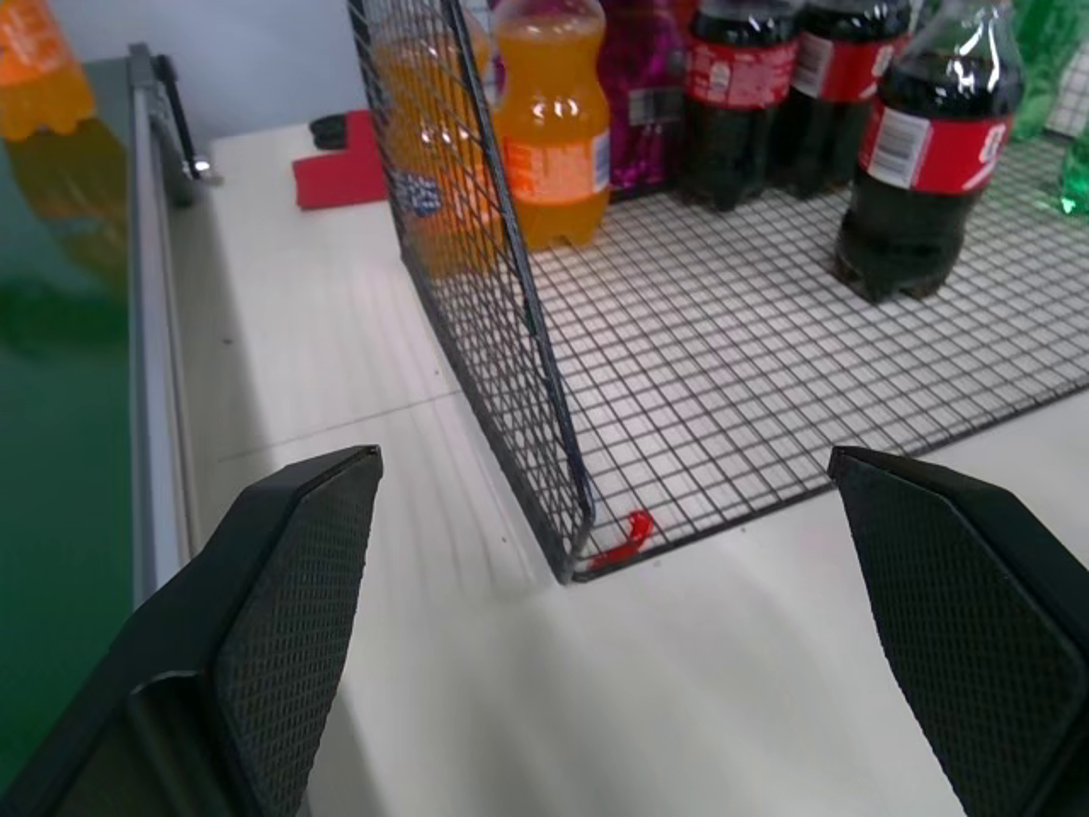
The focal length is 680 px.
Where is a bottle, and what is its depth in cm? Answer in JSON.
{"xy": [950, 92], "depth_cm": 28.4}
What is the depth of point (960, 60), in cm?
28.1
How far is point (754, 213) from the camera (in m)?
0.43
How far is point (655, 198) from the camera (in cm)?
45.0
